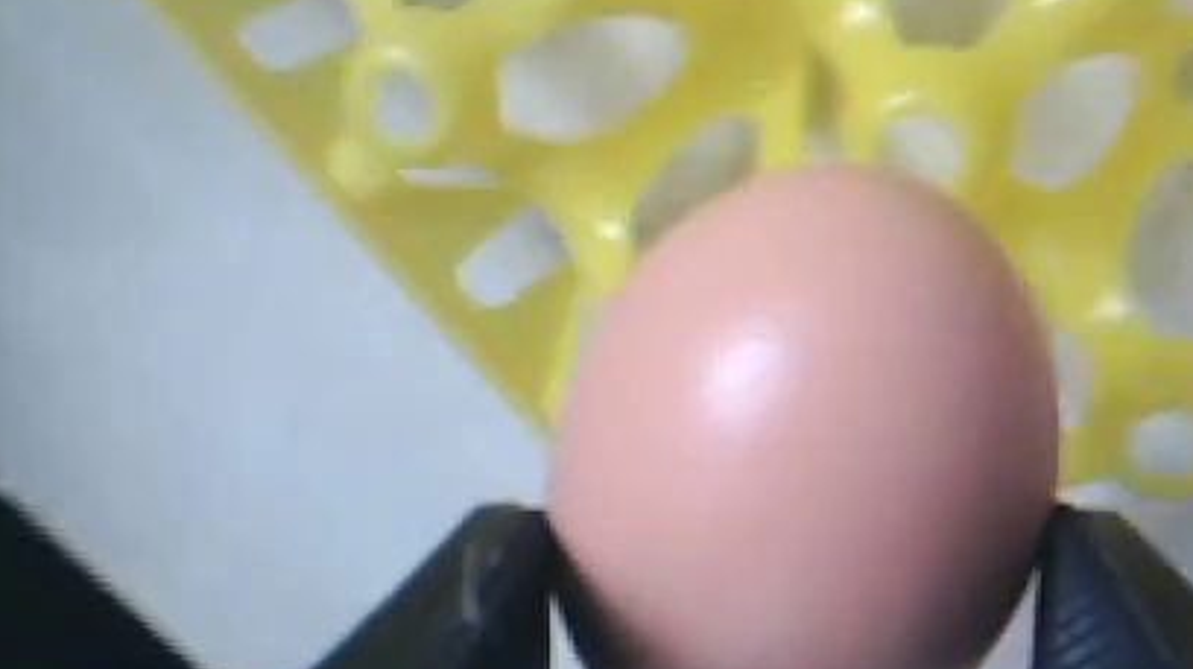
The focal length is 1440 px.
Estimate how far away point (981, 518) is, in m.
0.106
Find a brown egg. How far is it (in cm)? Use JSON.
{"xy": [808, 445], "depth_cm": 10.2}
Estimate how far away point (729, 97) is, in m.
0.191
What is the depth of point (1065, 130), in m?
0.209
